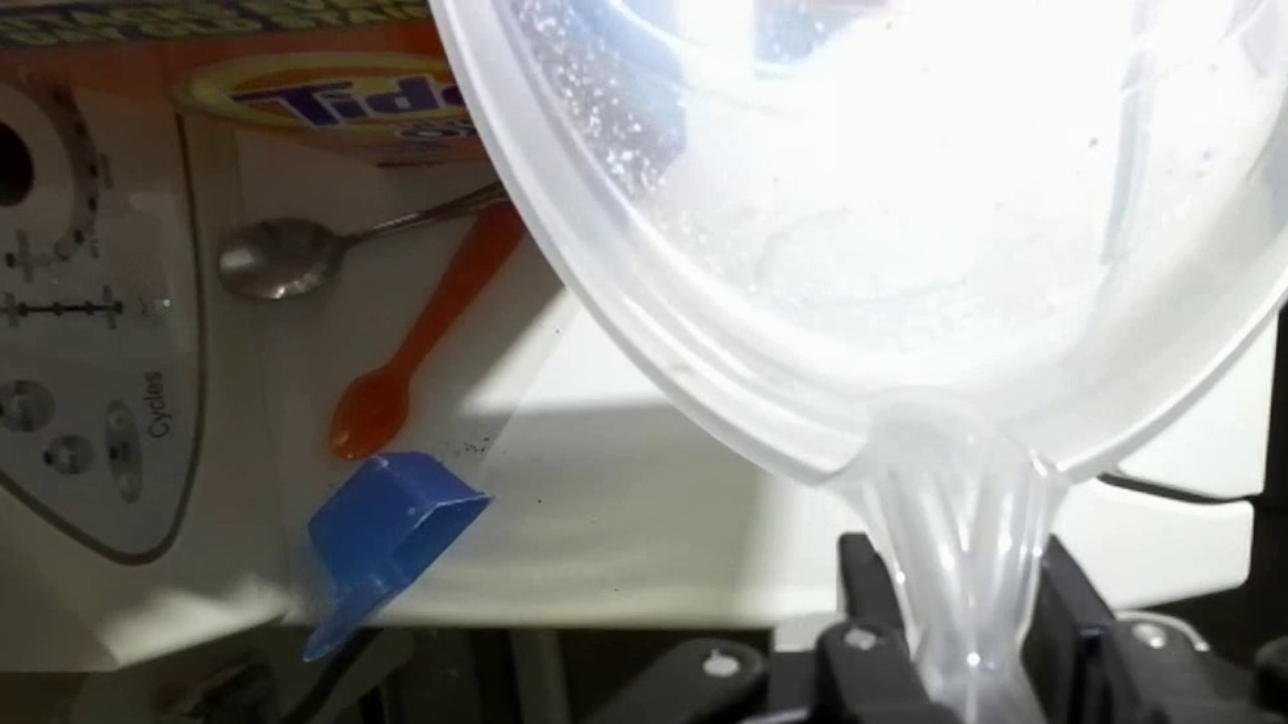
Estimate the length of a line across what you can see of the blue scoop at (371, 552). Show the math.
Physical span ~ 6.4 cm
Opposite edges: (323, 504), (405, 586)
Span in the image = sqrt((405 - 323)**2 + (586 - 504)**2) = 116 px
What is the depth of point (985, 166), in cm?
21.5
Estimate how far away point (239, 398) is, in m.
0.501
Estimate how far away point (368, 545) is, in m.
0.474
